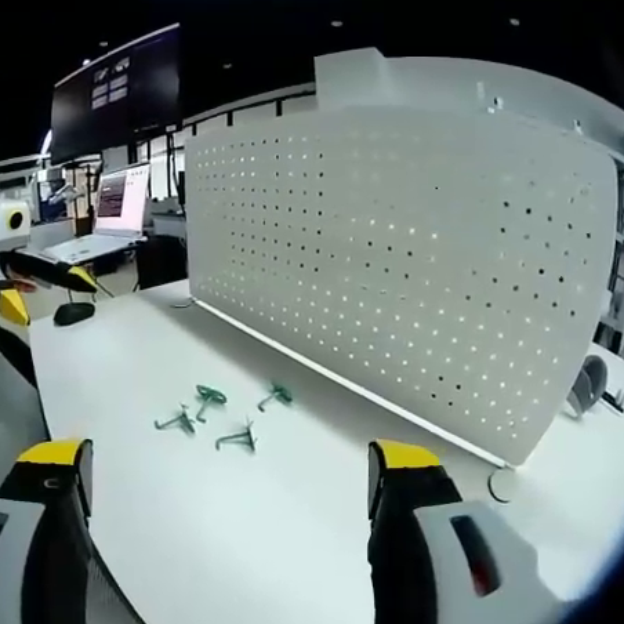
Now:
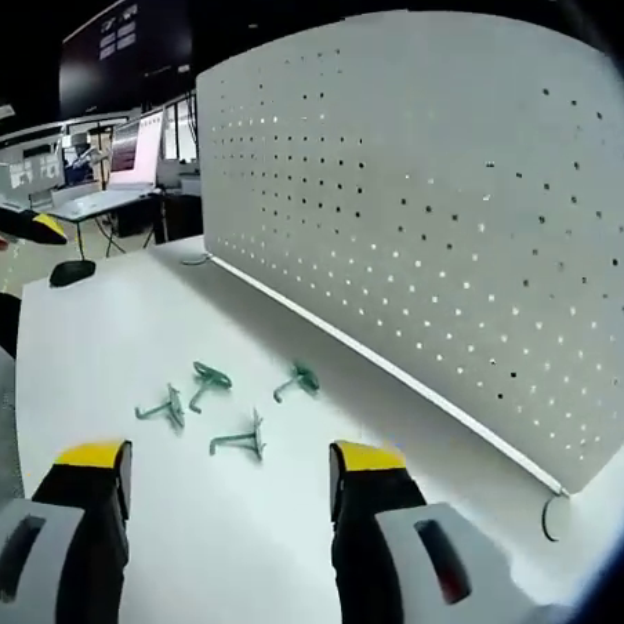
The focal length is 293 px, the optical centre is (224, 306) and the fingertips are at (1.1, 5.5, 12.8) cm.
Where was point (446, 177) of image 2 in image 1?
[404, 244]
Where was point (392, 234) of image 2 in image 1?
[358, 289]
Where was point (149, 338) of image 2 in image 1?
[155, 369]
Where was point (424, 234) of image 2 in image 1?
[383, 288]
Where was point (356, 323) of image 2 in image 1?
[331, 357]
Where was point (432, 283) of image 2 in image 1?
[390, 325]
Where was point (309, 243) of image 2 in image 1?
[290, 295]
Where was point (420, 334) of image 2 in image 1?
[381, 362]
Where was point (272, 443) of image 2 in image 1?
[262, 438]
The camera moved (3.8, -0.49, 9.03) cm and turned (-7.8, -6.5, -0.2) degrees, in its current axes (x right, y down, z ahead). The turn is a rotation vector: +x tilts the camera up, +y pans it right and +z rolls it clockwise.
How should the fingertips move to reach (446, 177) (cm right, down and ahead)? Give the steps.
Same point in image 1: (404, 244)
Lens distortion: too large to triangulate
Depth by eye ≈ 16.9 cm
Right of the camera ≈ 18.0 cm
Down from the camera ≈ -10.5 cm
From the fingertips = (right, down, depth) − fingertips = (18.0, -10.5, 16.9) − (1.1, 5.5, 12.8) = (16.9, -16.0, 4.1) cm
Between the fingers? no
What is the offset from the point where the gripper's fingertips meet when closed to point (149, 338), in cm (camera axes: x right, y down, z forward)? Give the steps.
Same point in image 1: (155, 369)
Lens distortion: small
With the camera's turn undone = (155, 369) rotated by (7.8, 6.5, 0.2) degrees = (190, 327)
Shift in x = 190 − 149 = 41 px
Pixels from centre = 190 − 224 = -34 px
Depth = (focal length × move right − pixels from centre × move ahead) ÷ shift = (293 × 3.8 − (-34) × 9.03) ÷ 41 = (1113.4 − (-307.02)) ÷ 41 = 1420.42 ÷ 41 = 34.6 cm
Right of the camera ≈ -9.1 cm
Down from the camera ≈ 4.0 cm
From the fingertips = (right, down, depth) − fingertips = (-9.1, 4.0, 34.6) − (1.1, 5.5, 12.8) = (-10.2, -1.5, 21.8) cm
Between the fingers? no
